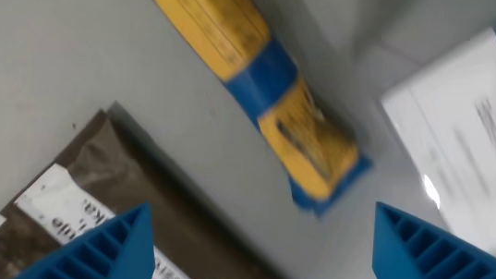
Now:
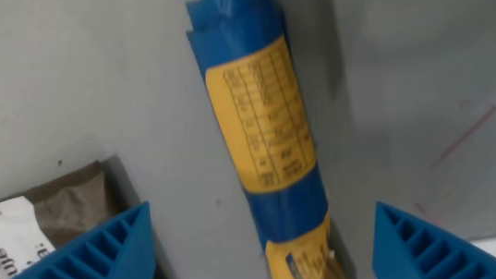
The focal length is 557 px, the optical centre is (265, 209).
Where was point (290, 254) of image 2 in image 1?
[279, 121]
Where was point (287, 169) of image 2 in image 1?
[247, 46]
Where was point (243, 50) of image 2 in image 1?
out of view
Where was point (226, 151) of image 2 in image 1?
[201, 62]
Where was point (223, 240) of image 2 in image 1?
[230, 144]
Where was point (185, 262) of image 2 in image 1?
[206, 177]
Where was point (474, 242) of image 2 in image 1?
[447, 62]
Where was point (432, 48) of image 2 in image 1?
out of view
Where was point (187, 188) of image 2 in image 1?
[182, 109]
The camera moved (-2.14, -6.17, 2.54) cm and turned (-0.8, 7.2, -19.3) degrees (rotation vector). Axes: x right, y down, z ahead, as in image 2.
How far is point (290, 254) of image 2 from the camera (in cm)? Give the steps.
Match in image 1: (279, 121)
Lens distortion: small
Corrected for the turn = (279, 121) rotated by (0.8, -7.2, 19.3) degrees = (240, 111)
Shift in y = 111 - 254 = -143 px
Pixels from centre = 111 - 209 = -98 px
Depth = (focal length · move down - pixels from centre · move ahead) / shift = (557 · (-6.17) - (-98) · 2.54) / (-143) = (-3436.69 - (-248.92)) / (-143) = -3187.77 / (-143) = 22.3 cm
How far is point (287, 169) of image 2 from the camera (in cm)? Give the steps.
Match in image 1: (247, 46)
Lens distortion: small
Corrected for the turn = (247, 46) rotated by (0.8, -7.2, 19.3) degrees = (235, 28)
Shift in y = 28 - 169 = -141 px
Pixels from centre = 28 - 209 = -181 px
Depth = (focal length · move down - pixels from centre · move ahead) / shift = (557 · (-6.17) - (-181) · 2.54) / (-141) = (-3436.69 - (-459.74)) / (-141) = -2976.95 / (-141) = 21.1 cm
